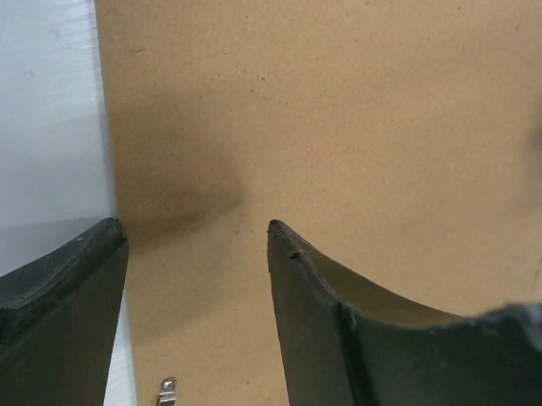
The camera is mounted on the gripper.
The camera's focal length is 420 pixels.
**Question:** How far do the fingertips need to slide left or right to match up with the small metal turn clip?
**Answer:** 1.2 cm to the left.

